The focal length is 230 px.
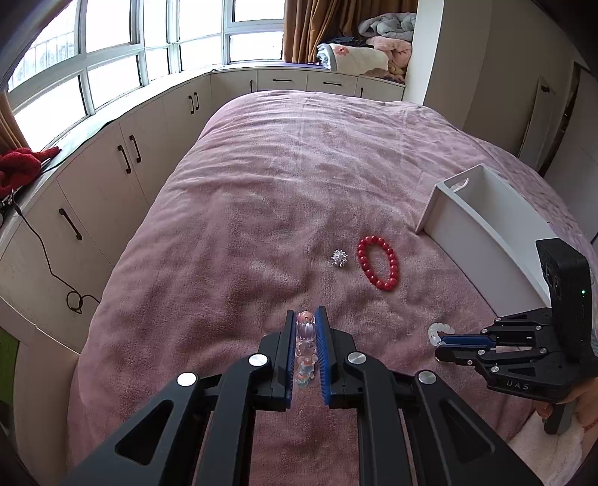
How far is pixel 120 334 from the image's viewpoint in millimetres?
184

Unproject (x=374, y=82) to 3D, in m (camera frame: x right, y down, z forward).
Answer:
(0.530, -1.267, 1.242)

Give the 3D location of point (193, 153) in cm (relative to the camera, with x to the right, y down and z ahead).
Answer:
(-23.3, -22.7, 42.3)

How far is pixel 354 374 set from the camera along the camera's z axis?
7.4cm

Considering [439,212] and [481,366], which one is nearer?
[481,366]

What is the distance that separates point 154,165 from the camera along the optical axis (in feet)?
2.773

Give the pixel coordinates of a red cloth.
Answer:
(22, 165)

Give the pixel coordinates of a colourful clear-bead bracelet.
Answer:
[305,337]

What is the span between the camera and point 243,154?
0.391m

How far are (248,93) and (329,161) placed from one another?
1438 mm

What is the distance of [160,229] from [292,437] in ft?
0.999

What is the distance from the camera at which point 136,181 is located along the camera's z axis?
0.730m

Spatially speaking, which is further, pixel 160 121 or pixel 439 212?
pixel 160 121

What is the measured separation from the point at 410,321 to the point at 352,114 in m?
0.595

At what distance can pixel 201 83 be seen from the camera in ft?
3.553

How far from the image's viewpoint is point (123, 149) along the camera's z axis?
1.964 ft

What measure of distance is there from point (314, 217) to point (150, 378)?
0.278 metres

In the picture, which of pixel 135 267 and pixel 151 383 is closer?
pixel 151 383

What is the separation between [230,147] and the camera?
40.8 centimetres
